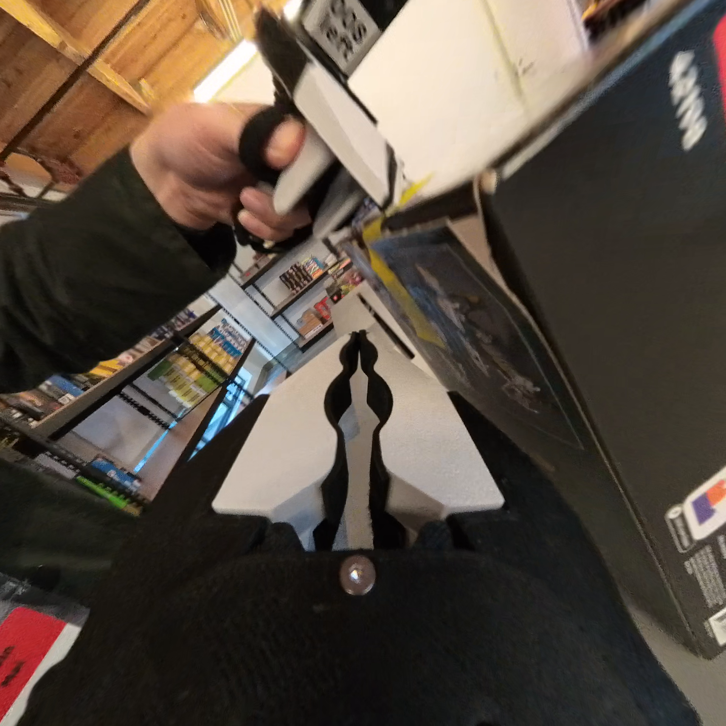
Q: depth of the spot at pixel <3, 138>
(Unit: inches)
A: 112.4 inches
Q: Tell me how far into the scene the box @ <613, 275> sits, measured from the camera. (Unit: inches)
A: 2.7 inches
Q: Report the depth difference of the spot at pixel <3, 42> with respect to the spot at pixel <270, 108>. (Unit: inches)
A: 84.2 inches
